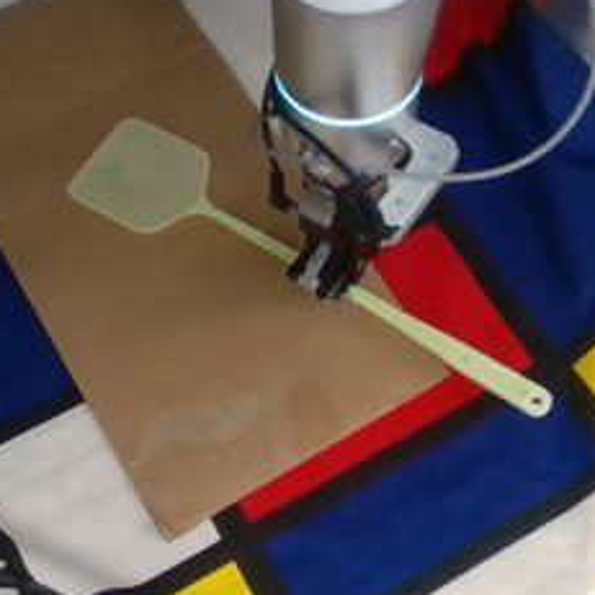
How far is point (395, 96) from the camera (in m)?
0.763
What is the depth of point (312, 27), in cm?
70.1
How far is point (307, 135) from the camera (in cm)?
80.2
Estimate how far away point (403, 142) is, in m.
0.825
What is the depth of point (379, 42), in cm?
70.7
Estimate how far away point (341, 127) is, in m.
0.779
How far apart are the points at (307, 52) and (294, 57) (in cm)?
1.7
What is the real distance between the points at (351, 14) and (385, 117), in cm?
11.2
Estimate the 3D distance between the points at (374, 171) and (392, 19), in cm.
15.8
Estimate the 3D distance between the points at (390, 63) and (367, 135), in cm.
7.7
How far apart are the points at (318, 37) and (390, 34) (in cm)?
4.3
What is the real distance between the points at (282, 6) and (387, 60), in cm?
7.2
